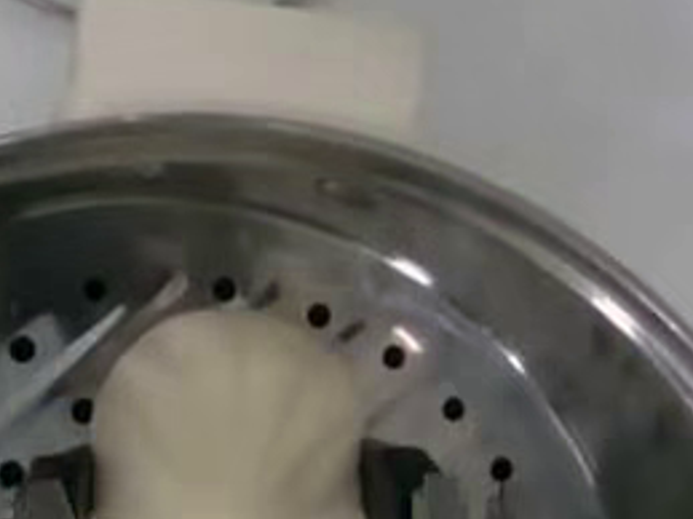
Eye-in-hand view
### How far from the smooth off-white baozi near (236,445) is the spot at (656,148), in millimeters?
Approx. 325 millimeters

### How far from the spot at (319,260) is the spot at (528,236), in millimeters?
Approx. 56 millimeters

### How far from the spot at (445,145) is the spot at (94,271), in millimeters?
Approx. 232 millimeters

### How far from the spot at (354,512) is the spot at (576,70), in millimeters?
Approx. 303 millimeters

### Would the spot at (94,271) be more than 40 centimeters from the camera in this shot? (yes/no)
No

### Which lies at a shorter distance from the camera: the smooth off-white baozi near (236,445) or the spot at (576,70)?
The smooth off-white baozi near (236,445)

